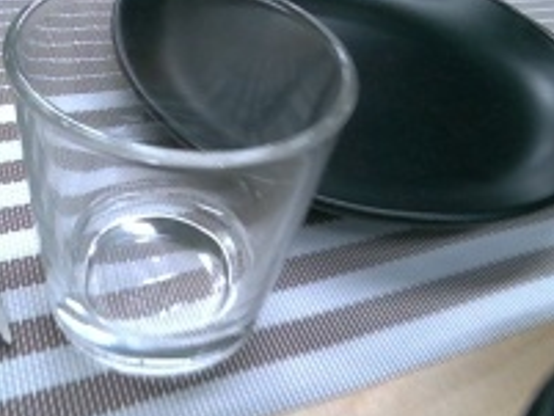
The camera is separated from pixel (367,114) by 25.9 cm.
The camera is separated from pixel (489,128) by 26.6 cm.
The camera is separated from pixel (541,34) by 30.1 cm.
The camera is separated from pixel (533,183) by 22.8 cm.
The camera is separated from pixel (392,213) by 18.7 cm.
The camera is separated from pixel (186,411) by 15.7 cm.
